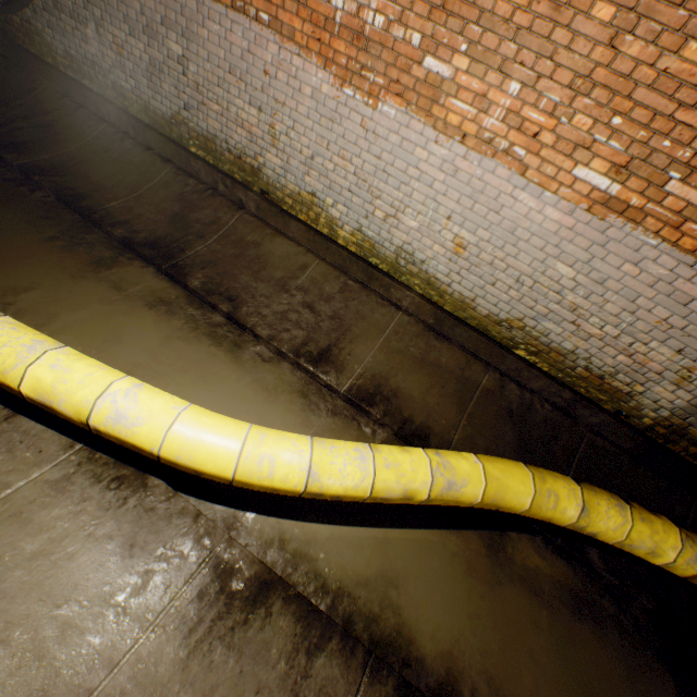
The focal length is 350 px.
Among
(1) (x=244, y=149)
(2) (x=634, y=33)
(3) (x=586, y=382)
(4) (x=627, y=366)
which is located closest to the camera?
(2) (x=634, y=33)

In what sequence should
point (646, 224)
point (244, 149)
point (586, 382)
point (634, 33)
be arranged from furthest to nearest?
point (244, 149)
point (586, 382)
point (646, 224)
point (634, 33)

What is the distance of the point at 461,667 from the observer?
8.27 feet

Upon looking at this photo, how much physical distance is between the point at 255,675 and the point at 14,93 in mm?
7798

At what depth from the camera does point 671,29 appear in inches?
86.7

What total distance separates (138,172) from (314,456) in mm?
4749

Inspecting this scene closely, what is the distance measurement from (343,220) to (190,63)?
2.54m

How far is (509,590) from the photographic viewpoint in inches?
117

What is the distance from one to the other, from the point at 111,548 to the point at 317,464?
1384mm

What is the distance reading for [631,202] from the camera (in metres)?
2.84

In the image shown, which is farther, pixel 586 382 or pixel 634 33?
pixel 586 382

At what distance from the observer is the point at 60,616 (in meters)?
1.89

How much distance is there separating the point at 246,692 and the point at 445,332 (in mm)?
3591

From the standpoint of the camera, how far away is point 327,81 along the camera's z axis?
3.47 meters

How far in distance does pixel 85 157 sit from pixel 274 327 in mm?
3770

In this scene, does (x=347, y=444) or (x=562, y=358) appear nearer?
(x=347, y=444)

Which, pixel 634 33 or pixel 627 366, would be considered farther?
pixel 627 366

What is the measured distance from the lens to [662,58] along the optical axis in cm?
230

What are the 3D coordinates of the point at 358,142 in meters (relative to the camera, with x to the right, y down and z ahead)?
(0.11, -2.16, 3.64)

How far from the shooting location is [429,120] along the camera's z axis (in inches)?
127

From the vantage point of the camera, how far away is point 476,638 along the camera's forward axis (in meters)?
2.67

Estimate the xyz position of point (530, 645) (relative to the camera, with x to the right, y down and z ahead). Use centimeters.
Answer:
(144, 235, 276)

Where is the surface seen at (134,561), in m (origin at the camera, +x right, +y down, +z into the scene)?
(-1.36, 1.35, 2.21)
